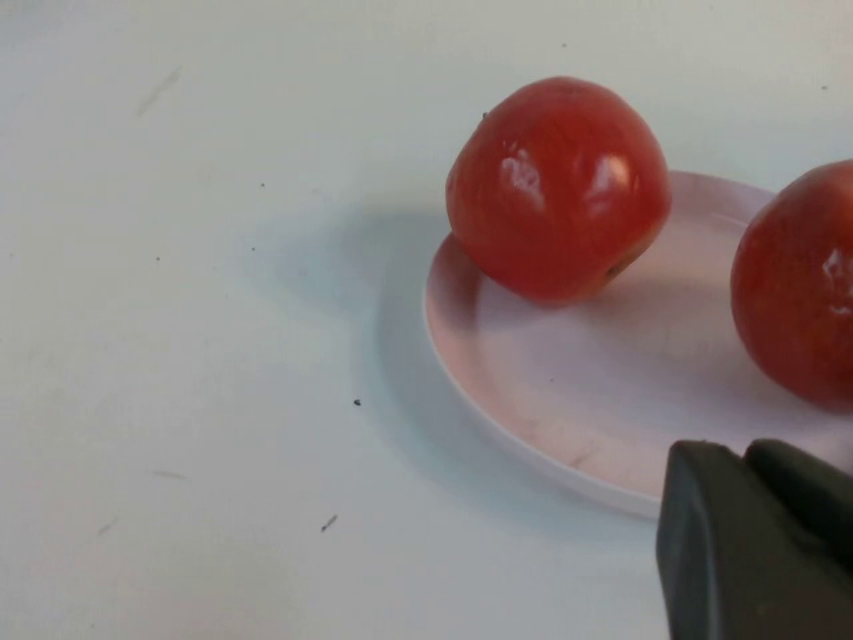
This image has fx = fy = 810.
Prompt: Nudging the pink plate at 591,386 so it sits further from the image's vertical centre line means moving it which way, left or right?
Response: right

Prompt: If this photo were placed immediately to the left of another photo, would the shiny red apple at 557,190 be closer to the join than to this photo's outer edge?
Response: yes

